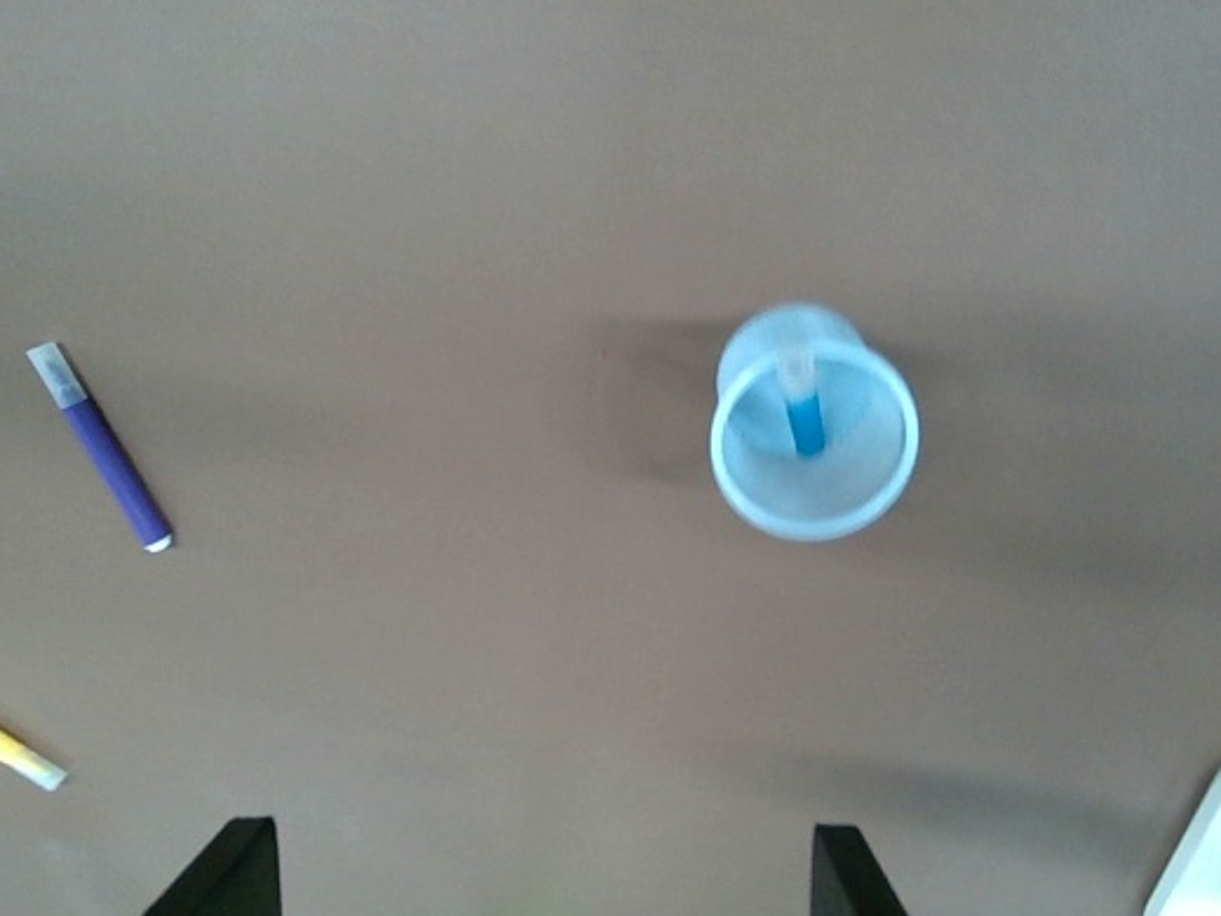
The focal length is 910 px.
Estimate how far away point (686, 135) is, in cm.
43.8
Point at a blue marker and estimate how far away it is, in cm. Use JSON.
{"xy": [83, 416], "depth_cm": 51.7}
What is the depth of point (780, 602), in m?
0.54
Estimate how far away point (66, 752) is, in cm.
63.9
